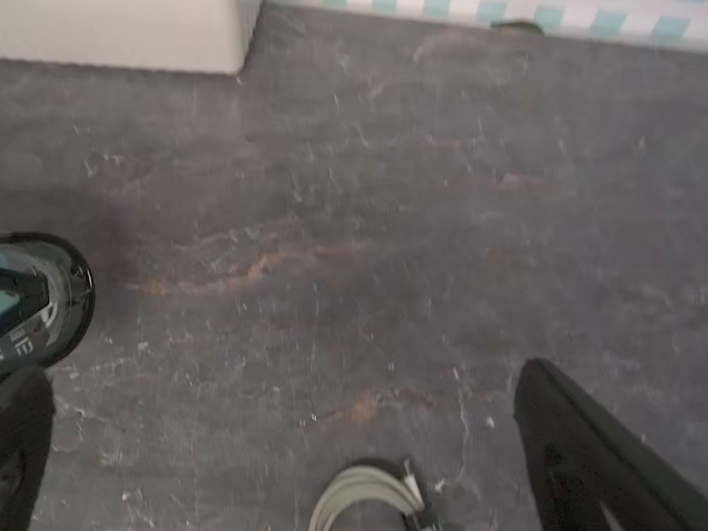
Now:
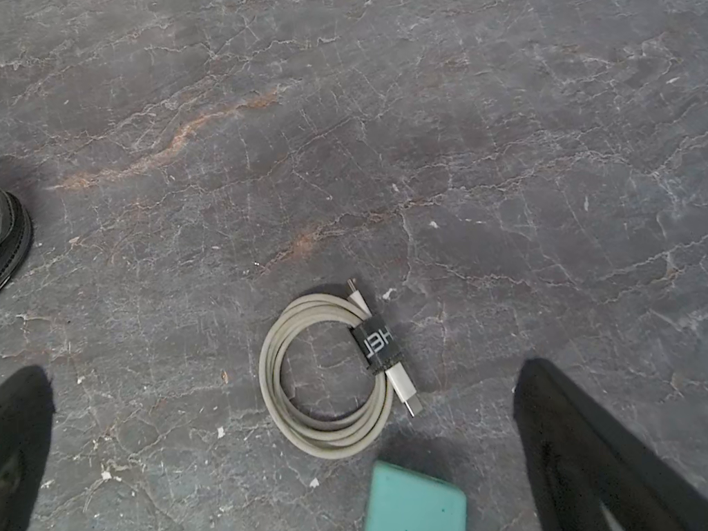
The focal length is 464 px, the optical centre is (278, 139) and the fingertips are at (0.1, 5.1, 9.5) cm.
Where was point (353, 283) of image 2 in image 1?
[408, 465]
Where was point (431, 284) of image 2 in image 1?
[483, 487]
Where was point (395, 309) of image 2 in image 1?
[446, 504]
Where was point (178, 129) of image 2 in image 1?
[256, 259]
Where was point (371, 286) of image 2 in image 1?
[423, 473]
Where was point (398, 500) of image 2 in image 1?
out of view
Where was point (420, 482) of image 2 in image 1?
out of view
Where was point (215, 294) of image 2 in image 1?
[269, 439]
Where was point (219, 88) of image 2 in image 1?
[299, 229]
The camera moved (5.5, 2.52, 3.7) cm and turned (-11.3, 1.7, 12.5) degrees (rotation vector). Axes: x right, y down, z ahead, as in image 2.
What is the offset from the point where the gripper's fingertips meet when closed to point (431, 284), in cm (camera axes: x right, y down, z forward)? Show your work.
In image 1: (483, 487)
Lens distortion: small
Corrected for the turn = (483, 487) rotated by (11.3, -1.7, -12.5) degrees = (499, 315)
Disparity in x = 499 − 431 = 68 px
Pixels from centre = 499 − 278 = 221 px
Depth = (focal length × move right − pixels from centre × move ahead) / disparity = (464 × 5.5 − 221 × 3.7) / 68 = (2552 − 817.7) / 68 = 1734.3 / 68 = 25.5 cm
Right of the camera ≈ 8.4 cm
Down from the camera ≈ 7.4 cm
Offset = (right, down, depth) − fingertips = (8.4, 7.4, 25.5) − (0.1, 5.1, 9.5) = (8.3, 2.3, 16.0) cm
Between the fingers? no
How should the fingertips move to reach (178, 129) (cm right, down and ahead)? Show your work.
In image 1: (256, 259)
Lens distortion: small
Corrected for the turn = (256, 259) rotated by (11.3, -1.7, -12.5) degrees = (259, 169)
Disparity in x = 259 − 178 = 81 px
Pixels from centre = 259 − 278 = -19 px
Depth = (focal length × move right − pixels from centre × move ahead) / disparity = (464 × 5.5 − (-19) × 3.7) / 81 = (2552 − (-70.3)) / 81 = 2622.3 / 81 = 32.4 cm
Right of the camera = (x − centre x) × depth / focal length = (178 − 278) × 32.4 / 464 = -7.0 cm
Down from the camera = (y − centre y) × depth / focal length = (129 − 139) × 32.4 / 464 = -0.7 cm
Offset = (right, down, depth) − fingertips = (-7.0, -0.7, 32.4) − (0.1, 5.1, 9.5) = (-7.1, -5.8, 22.9) cm
Between the fingers? no
